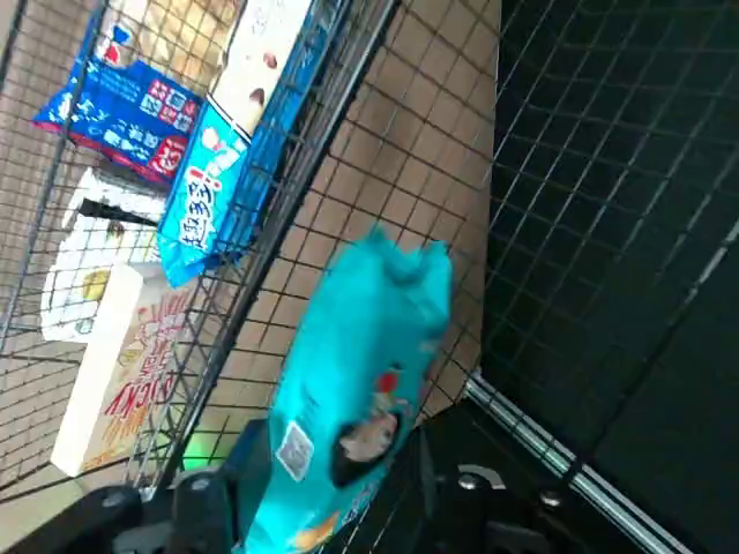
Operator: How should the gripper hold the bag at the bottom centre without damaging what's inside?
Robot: Gently, without squeezing hard
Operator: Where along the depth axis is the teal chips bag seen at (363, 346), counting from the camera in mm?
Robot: I'd estimate 132 millimetres.
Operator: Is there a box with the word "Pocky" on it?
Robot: Yes, a box with red Pocky lettering is at the lower left.
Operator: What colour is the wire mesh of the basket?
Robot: Black
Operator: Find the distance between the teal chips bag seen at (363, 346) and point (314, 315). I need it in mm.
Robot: approx 22 millimetres
